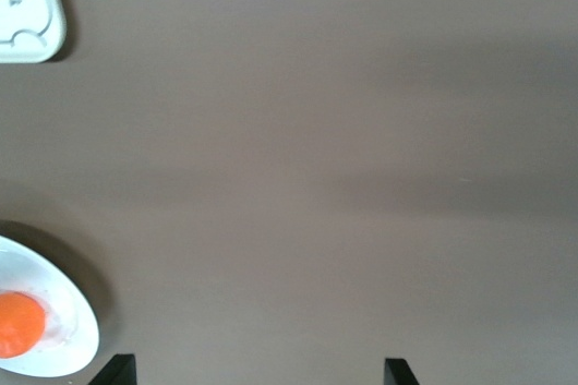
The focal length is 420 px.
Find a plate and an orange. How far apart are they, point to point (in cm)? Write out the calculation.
Plate: pixel (63, 356), depth ~ 51.1 cm
Orange: pixel (8, 325), depth ~ 45.0 cm
Difference in the image plane ~ 6.0 cm
Depth difference = 51.1 - 45.0 = 6.1 cm
Straight-line distance = sqrt(difference in the image plane**2 + depth difference**2) = sqrt(6.0**2 + 6.1**2) = 8.6 cm
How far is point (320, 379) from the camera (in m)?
0.507
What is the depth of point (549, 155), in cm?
33.6
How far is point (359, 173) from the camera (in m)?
0.366
